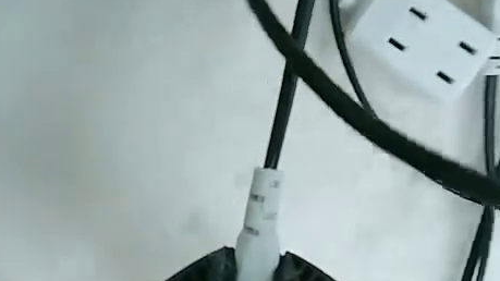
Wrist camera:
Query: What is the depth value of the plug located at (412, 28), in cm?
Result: 17 cm
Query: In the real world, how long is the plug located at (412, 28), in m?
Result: 0.05 m
